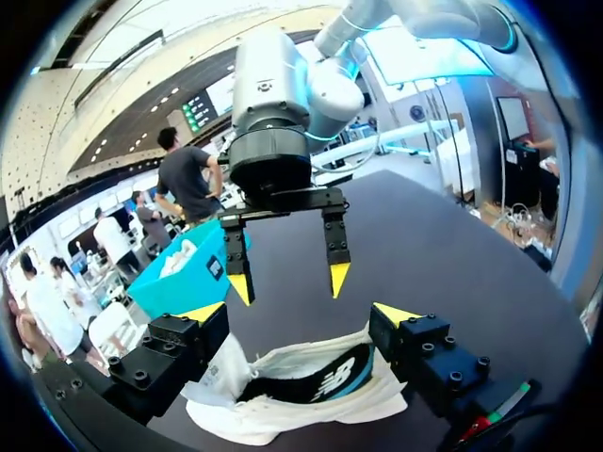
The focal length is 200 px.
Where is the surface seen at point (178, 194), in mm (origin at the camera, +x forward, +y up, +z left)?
(1488, 317, 1056)

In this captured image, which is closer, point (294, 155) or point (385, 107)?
point (294, 155)

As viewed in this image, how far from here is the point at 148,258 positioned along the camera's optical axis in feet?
12.65

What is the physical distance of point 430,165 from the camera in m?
2.76

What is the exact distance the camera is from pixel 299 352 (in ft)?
0.56

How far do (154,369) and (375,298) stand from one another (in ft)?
1.03

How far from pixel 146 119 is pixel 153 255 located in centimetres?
466.1

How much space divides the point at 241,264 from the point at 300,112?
0.17m

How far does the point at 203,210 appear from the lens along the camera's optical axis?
1582 millimetres

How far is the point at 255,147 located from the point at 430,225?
41.9 cm

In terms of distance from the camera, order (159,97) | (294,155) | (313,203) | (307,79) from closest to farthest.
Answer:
(294,155), (313,203), (307,79), (159,97)

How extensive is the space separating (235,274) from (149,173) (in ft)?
26.38

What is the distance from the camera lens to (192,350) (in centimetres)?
6.1

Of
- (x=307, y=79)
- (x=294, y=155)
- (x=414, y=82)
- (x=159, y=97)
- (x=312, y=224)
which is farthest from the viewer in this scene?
(x=159, y=97)

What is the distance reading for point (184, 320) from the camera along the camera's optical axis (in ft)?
0.23

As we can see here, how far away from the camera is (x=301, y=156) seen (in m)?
0.14

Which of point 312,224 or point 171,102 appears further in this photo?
point 171,102

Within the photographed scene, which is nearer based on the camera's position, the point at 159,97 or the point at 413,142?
the point at 413,142

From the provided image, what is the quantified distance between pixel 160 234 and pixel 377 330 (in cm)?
319.5

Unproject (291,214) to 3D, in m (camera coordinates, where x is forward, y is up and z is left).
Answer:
(0.830, 0.069, 0.034)

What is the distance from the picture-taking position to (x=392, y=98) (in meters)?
3.31

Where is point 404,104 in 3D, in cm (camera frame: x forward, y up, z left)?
(306.4, 260.6, -215.6)

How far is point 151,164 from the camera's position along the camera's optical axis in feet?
18.70
